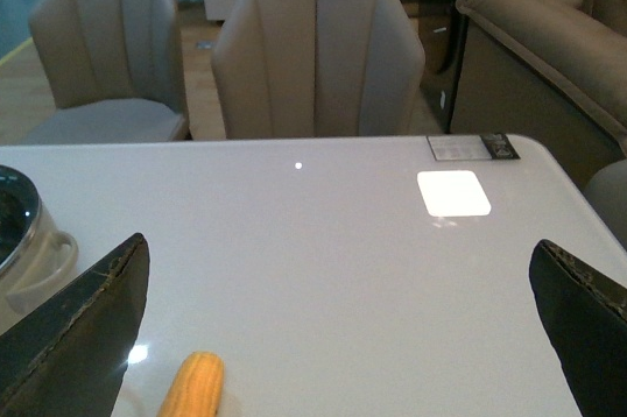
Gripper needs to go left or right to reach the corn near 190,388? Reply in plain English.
In the photo, the corn near 190,388 is found to the left of the gripper.
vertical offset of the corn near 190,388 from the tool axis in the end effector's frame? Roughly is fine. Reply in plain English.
In gripper coordinates, the vertical correction needed to align with the corn near 190,388 is 12 in down.
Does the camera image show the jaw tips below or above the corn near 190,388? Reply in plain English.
In the camera image, the jaw tips are above the corn near 190,388.
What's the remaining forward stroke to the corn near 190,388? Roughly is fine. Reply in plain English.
The fingertips would come level with the corn near 190,388 after a forward move of 6 in.
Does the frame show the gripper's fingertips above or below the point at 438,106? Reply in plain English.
In the frame, the gripper's fingertips are below the point at 438,106.
